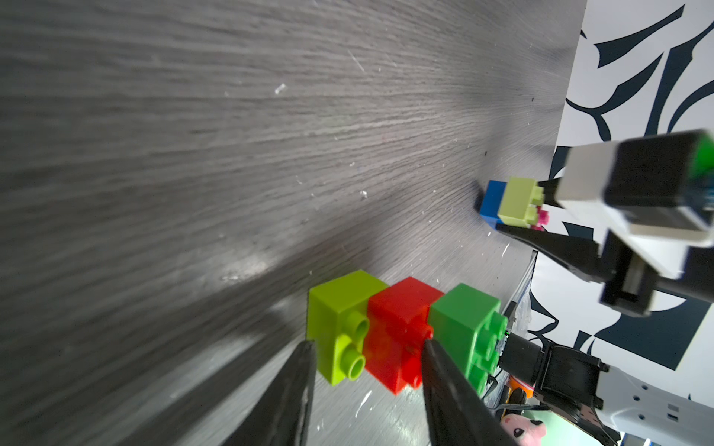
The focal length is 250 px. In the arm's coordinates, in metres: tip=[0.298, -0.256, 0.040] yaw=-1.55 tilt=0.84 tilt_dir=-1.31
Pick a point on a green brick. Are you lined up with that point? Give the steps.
Green brick: at (338, 322)
Spot straight below the gripper: (363, 355)
Gap right in the image ≈ -0.007 m
Gap up in the image ≈ 0.015 m
Image right, in the arm's axes = (cos(yaw), sin(yaw)) = (cos(-1.55), sin(-1.55)) = (0.021, -1.000)
Image up, in the arm's axes = (-sin(yaw), cos(yaw)) = (1.000, 0.021)
Move = gap right · image right + gap up · image up = -0.007 · (0.021, -1.000) + 0.015 · (1.000, 0.021) = (0.015, 0.007) m
Target = tip + move = (0.298, -0.256) + (0.015, 0.007) = (0.313, -0.249) m
Distance to move = √(0.015² + 0.007²) = 0.017 m
Lined up (within 0.02 m)? 0.017 < 0.02, so yes
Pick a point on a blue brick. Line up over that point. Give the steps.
Blue brick: at (497, 186)
Spot straight below the gripper: (363, 355)
Gap right in the image ≈ 0.188 m
Gap up in the image ≈ 0.033 m
Image right, in the arm's axes = (cos(yaw), sin(yaw)) = (cos(-1.55), sin(-1.55)) = (0.021, -1.000)
Image up, in the arm's axes = (-sin(yaw), cos(yaw)) = (1.000, 0.021)
Move = gap right · image right + gap up · image up = 0.188 · (0.021, -1.000) + 0.033 · (1.000, 0.021) = (0.037, -0.187) m
Target = tip + move = (0.298, -0.256) + (0.037, -0.187) = (0.335, -0.443) m
Distance to move = √(0.037² + (-0.187)²) = 0.191 m
Lined up already (within 0.02 m)? 0.191 ≥ 0.02, so no
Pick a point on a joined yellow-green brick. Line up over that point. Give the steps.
Joined yellow-green brick: at (524, 196)
Spot straight below the gripper: (363, 355)
Gap right in the image ≈ 0.176 m
Gap up in the image ≈ 0.030 m
Image right, in the arm's axes = (cos(yaw), sin(yaw)) = (cos(-1.55), sin(-1.55)) = (0.021, -1.000)
Image up, in the arm's axes = (-sin(yaw), cos(yaw)) = (1.000, 0.021)
Move = gap right · image right + gap up · image up = 0.176 · (0.021, -1.000) + 0.030 · (1.000, 0.021) = (0.034, -0.175) m
Target = tip + move = (0.298, -0.256) + (0.034, -0.175) = (0.332, -0.431) m
Distance to move = √(0.034² + (-0.175)²) = 0.178 m
Lined up already (within 0.02 m)? 0.178 ≥ 0.02, so no
